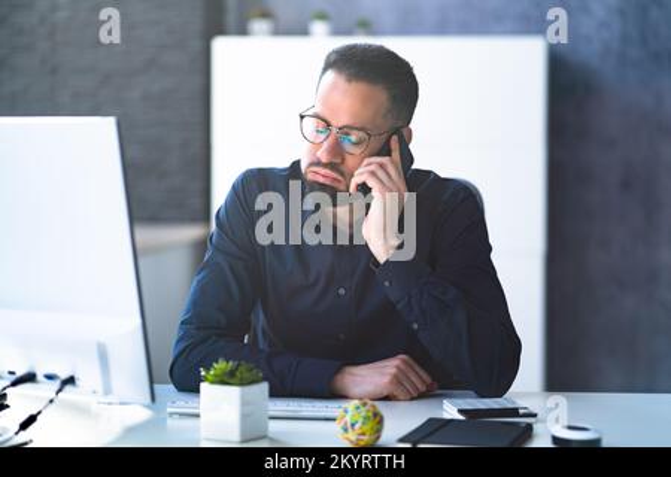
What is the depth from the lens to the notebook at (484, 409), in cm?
186.8
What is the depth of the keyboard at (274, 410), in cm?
186.9
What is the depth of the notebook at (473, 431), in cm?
175.1
